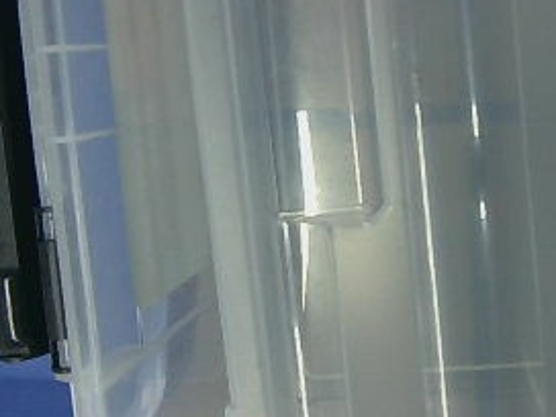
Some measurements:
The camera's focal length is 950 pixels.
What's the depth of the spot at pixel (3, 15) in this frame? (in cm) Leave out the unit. 31.9
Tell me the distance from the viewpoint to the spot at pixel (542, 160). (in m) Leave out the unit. 0.436
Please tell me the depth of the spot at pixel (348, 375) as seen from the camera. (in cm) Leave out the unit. 46.8
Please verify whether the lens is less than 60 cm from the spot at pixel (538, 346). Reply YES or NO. YES.
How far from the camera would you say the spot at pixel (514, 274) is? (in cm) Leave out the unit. 44.7
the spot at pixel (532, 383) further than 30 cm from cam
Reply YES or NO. YES.
